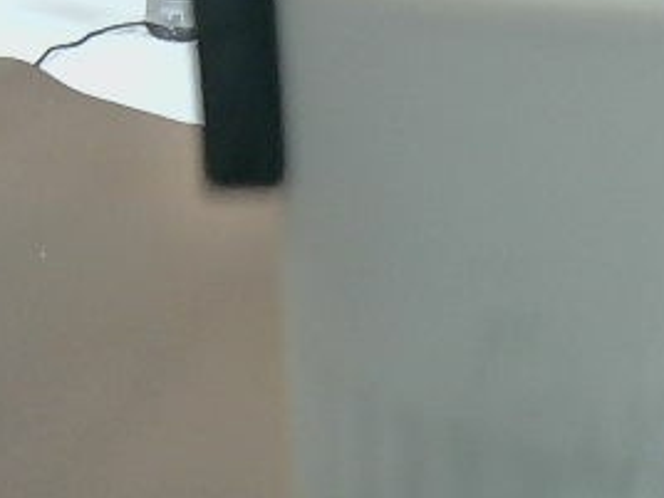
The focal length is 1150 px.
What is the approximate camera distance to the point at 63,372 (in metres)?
0.48

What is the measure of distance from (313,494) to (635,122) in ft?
0.22

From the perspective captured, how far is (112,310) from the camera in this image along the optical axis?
20.90 inches

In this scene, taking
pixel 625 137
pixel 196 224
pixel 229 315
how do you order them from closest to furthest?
1. pixel 625 137
2. pixel 229 315
3. pixel 196 224

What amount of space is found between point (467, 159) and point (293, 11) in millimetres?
23

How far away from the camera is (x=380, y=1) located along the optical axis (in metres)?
0.10

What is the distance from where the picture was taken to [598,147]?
0.10 m

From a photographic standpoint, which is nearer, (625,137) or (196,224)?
(625,137)

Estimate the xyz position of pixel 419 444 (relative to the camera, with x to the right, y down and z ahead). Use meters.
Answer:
(0.009, 0.021, 0.120)

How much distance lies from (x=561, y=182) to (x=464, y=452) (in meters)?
0.03

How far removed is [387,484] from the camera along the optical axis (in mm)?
126

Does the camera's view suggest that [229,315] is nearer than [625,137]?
No

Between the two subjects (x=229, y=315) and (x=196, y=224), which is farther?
(x=196, y=224)

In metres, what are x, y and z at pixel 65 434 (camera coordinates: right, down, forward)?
(-0.103, 0.072, 0.448)

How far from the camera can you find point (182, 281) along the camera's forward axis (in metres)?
0.57

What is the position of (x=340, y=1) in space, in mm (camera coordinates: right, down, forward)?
(1, -23, 106)

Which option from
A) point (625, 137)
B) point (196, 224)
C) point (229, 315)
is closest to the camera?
point (625, 137)

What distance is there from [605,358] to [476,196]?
1.9cm

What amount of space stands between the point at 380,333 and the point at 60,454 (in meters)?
0.34

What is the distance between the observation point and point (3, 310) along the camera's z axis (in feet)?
1.69

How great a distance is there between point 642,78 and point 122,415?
395 mm

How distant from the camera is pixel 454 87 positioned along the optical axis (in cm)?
10.1

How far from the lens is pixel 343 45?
108mm
